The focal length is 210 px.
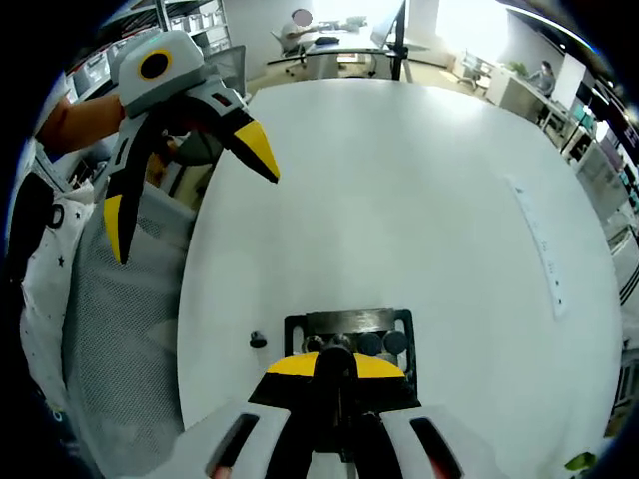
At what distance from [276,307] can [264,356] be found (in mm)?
57

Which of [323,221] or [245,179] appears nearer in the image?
[323,221]

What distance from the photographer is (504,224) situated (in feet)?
0.84

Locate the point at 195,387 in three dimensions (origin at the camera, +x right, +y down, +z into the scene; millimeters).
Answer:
(-168, 166, 185)

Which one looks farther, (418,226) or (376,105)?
(376,105)

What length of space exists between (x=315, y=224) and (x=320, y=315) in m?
0.13

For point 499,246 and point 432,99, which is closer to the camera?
point 499,246

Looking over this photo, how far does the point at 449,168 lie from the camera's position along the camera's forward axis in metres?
0.31

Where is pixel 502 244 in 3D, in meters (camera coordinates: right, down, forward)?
(0.261, -0.014, 0.243)

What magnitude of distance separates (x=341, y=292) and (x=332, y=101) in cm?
44.9

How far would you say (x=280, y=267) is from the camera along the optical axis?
0.24m

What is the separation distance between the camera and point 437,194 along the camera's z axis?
0.28m

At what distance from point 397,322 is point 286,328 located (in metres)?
0.12

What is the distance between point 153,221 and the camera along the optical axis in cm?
22.9

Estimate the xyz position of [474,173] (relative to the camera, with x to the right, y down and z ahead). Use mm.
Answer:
(266, -150, 303)

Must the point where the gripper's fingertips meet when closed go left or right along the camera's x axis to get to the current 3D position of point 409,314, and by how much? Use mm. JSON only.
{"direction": "right", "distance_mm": 81}

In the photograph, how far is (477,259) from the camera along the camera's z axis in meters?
0.24

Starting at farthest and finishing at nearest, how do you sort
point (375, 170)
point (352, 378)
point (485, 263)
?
point (375, 170)
point (485, 263)
point (352, 378)

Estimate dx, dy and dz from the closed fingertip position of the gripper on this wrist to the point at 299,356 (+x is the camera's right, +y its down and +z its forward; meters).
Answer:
(-0.019, -0.011, -0.030)

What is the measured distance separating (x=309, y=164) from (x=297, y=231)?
12.5cm

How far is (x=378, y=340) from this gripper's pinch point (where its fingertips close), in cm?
4.1

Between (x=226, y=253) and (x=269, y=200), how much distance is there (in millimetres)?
97

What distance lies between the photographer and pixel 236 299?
230 mm

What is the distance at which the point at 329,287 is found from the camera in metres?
0.23

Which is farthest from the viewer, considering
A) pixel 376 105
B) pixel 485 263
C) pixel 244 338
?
pixel 376 105

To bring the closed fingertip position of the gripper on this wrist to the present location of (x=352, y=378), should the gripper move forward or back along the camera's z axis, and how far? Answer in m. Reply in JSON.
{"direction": "back", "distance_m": 0.046}

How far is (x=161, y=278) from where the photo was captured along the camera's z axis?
0.777ft
